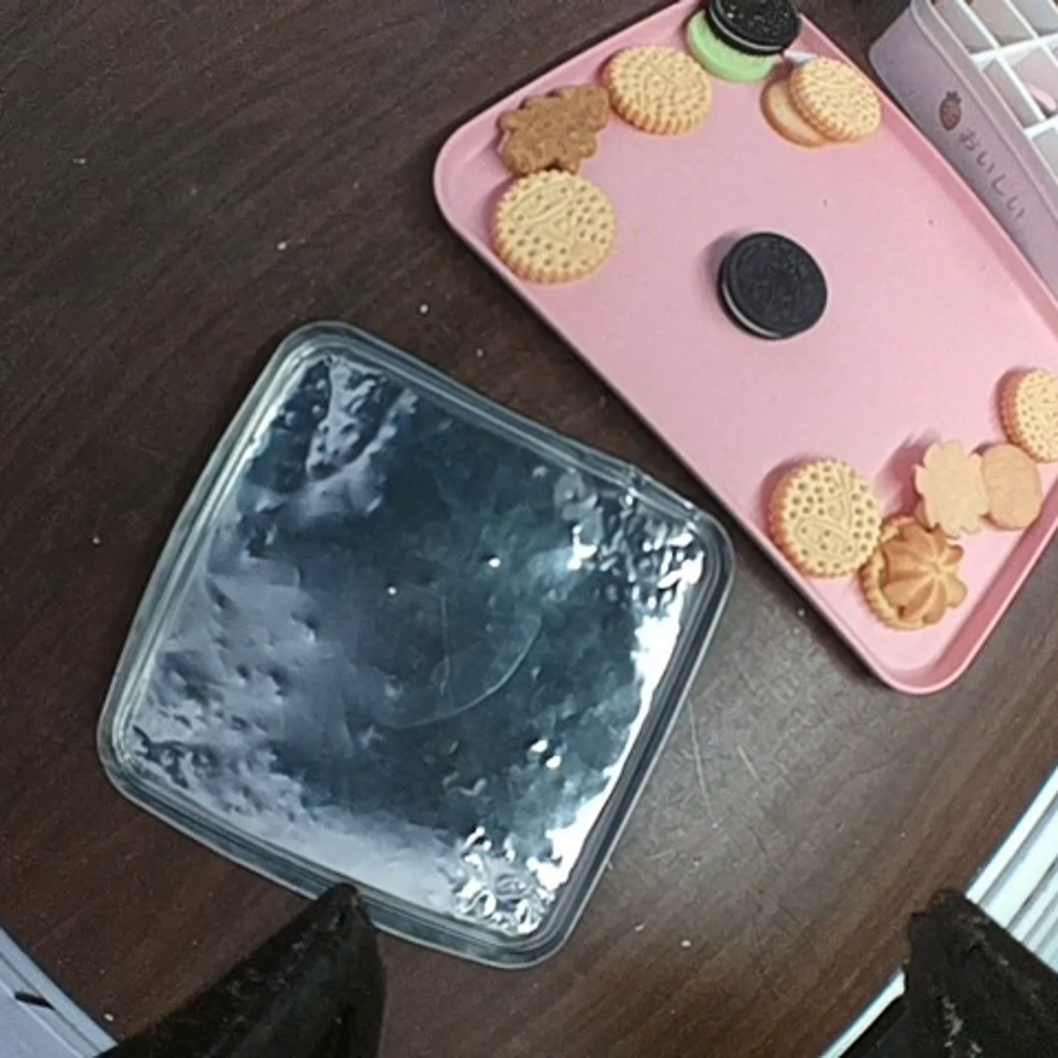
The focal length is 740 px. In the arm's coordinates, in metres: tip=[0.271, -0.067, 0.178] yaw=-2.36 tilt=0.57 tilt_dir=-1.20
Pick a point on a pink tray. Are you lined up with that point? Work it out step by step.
Pink tray: pixel (937, 307)
Spot straight below the gripper: (526, 743)
Offset right in the image ≈ 0.187 m
Offset up in the image ≈ 0.191 m
Image right, in the arm's axes = (cos(yaw), sin(yaw)) = (cos(-2.36), sin(-2.36)) = (-0.710, -0.704)
Image up, in the arm's axes = (-sin(yaw), cos(yaw)) = (0.704, -0.710)
Move = offset right × image right + offset up × image up = 0.187 × (-0.710, -0.704) + 0.191 × (0.704, -0.710) = (0.002, -0.267) m
Goal = tip + move = (0.271, -0.067) + (0.002, -0.267) = (0.273, -0.334) m
Distance to move = √(0.002² + (-0.267)²) = 0.267 m
Lined up (within 0.02 m)? 0.267 ≥ 0.02, so no
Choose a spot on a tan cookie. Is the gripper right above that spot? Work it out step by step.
Tan cookie: pixel (552, 225)
Spot straight below the gripper: (526, 743)
Offset right in the image ≈ 0.002 m
Offset up in the image ≈ 0.191 m
Image right, in the arm's axes = (cos(yaw), sin(yaw)) = (cos(-2.36), sin(-2.36)) = (-0.710, -0.704)
Image up, in the arm's axes = (-sin(yaw), cos(yaw)) = (0.704, -0.710)
Move = offset right × image right + offset up × image up = 0.002 × (-0.710, -0.704) + 0.191 × (0.704, -0.710) = (0.133, -0.137) m
Goal = tip + move = (0.271, -0.067) + (0.133, -0.137) = (0.404, -0.204) m
Distance to move = √(0.133² + (-0.137)²) = 0.191 m
Lined up (within 0.02 m)? 0.191 ≥ 0.02, so no
